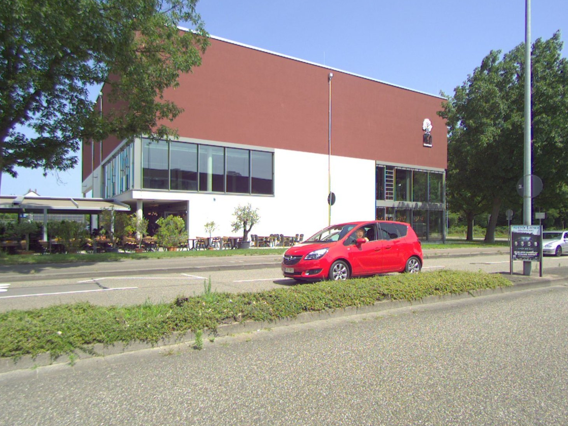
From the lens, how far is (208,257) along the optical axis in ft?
51.6

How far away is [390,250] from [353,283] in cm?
400

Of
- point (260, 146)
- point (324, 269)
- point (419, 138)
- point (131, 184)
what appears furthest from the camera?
point (419, 138)

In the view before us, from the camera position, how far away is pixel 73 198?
26.8 metres

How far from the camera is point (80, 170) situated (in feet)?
168

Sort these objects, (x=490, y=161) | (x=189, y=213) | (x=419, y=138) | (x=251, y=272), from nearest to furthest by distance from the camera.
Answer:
(x=251, y=272) < (x=189, y=213) < (x=490, y=161) < (x=419, y=138)

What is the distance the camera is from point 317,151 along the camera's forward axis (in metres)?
31.7

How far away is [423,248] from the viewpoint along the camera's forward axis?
11.0m

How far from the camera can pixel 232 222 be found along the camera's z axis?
23.2 meters

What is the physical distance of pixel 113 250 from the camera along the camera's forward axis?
16.5 meters

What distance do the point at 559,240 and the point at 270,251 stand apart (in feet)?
55.3

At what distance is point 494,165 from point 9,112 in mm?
31910

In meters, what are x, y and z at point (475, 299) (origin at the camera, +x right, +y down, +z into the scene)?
(3.51, 1.53, 7.26)

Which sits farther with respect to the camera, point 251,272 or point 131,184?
point 131,184

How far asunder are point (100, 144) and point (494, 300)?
35.3 meters

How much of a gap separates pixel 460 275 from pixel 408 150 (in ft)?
105

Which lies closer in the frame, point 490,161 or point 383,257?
point 383,257

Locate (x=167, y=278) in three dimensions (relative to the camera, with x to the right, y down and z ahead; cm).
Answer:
(-322, 174, 1035)

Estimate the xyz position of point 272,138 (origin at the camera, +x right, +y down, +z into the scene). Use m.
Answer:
(-0.93, -5.53, 29.40)

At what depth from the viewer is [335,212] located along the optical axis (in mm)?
32614

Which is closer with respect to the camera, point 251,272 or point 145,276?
point 145,276

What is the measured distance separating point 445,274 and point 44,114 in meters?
14.7

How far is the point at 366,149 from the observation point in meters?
34.8
